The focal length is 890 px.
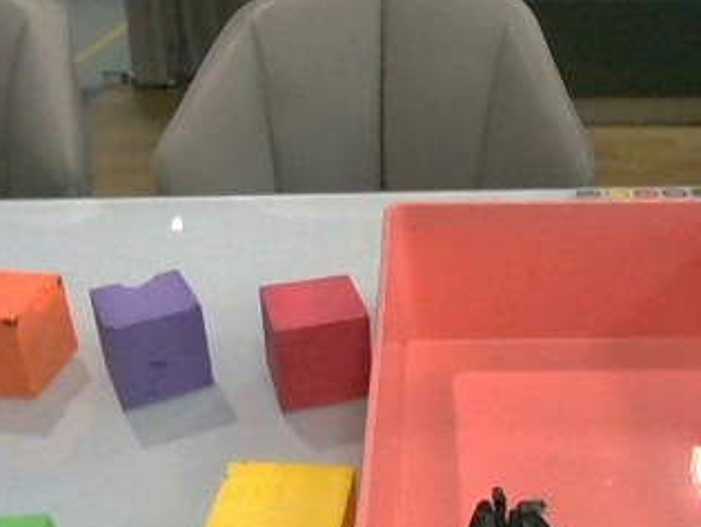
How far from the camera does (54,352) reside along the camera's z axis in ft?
1.98

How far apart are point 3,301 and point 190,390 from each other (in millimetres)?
131

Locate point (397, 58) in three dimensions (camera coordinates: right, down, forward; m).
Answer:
(0.056, -0.239, 1.056)

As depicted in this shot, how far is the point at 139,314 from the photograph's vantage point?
548 mm

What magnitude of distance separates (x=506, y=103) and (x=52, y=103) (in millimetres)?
512

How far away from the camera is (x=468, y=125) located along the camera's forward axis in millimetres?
1035

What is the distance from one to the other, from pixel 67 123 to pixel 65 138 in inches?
0.78

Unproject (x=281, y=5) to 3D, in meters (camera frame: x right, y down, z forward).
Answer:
(-0.079, -0.298, 1.053)

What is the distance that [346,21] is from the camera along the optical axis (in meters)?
1.06

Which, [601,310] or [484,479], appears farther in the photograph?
[601,310]

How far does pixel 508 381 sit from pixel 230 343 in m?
0.20

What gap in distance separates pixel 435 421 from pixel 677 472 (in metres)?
0.14

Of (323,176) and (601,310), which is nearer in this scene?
(601,310)

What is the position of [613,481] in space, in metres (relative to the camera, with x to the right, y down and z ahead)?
(0.147, 0.122, 0.482)

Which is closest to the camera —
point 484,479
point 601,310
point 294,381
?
point 484,479

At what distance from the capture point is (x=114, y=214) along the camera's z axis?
2.804ft

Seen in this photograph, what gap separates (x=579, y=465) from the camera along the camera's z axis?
0.49 meters

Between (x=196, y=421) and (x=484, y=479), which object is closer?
(x=484, y=479)

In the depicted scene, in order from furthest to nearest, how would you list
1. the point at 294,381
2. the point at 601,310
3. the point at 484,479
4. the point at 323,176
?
the point at 323,176 > the point at 601,310 > the point at 294,381 > the point at 484,479

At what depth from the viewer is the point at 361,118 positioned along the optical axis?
107.4 cm

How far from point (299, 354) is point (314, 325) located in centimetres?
2.2

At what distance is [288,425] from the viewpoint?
21.51 inches

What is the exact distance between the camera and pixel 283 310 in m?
0.55
